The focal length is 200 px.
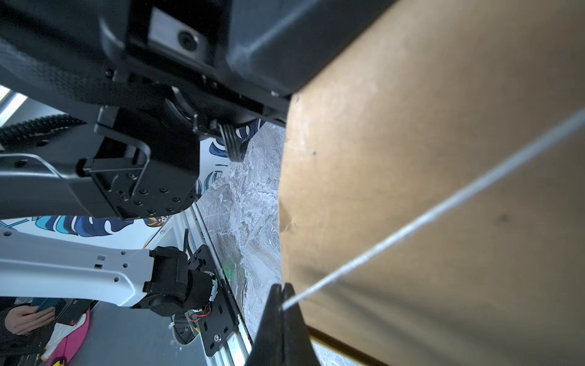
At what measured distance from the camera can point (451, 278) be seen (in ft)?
0.198

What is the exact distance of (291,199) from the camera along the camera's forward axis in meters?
0.078

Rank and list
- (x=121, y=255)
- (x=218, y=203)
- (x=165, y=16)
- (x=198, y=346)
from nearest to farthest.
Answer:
(x=165, y=16) < (x=121, y=255) < (x=198, y=346) < (x=218, y=203)

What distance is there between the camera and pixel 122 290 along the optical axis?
0.273 meters

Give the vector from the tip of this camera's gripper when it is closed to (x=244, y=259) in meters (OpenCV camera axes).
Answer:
(-0.082, 0.103, 0.325)

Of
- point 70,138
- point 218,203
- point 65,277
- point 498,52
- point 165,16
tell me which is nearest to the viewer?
point 498,52

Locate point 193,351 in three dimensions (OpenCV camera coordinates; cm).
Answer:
(-16.4, 29.3, 37.3)

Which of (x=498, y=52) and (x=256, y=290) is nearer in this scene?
(x=498, y=52)

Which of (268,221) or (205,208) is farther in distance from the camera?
(205,208)

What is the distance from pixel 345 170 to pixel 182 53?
2.35 inches

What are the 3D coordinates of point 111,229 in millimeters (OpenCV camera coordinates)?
(-461, 125, 547)

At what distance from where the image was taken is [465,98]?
0.136ft

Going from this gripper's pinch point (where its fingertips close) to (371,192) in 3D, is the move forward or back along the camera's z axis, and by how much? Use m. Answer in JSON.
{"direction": "back", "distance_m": 0.036}

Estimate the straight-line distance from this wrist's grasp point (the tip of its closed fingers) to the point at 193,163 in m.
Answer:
0.118

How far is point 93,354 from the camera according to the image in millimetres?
509

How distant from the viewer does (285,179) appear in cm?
7.6

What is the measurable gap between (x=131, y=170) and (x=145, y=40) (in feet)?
0.386

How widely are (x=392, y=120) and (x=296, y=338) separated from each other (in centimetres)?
6.5

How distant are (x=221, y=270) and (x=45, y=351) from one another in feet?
2.006

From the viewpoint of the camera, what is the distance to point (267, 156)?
0.532 m

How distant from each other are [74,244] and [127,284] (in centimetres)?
7.8

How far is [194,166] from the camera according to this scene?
6.47 inches

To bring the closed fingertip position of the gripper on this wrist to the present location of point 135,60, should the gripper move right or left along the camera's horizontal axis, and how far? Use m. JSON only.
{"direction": "left", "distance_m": 0.045}

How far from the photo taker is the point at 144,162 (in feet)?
0.494

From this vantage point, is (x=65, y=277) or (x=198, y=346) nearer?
(x=65, y=277)

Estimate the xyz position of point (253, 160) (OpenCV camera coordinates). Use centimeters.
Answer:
(-8.0, -4.6, 55.5)
